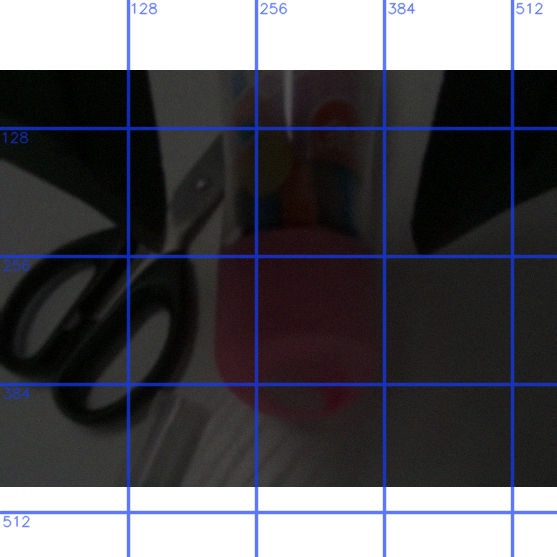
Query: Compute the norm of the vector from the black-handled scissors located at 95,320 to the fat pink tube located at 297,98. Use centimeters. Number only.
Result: 9.3
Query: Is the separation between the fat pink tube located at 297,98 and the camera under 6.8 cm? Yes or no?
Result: No.
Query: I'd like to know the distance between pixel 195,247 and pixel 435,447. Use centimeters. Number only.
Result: 9.8
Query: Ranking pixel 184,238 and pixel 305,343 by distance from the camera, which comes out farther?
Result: pixel 184,238
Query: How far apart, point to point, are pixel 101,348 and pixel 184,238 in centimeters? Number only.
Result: 4.5
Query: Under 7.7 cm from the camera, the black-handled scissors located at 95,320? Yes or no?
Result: No.
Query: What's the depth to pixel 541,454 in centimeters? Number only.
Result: 14.1
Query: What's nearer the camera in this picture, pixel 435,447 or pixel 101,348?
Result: pixel 435,447
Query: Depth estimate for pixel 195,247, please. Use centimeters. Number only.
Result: 18.9
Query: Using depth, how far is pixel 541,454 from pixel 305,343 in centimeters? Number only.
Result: 6.9
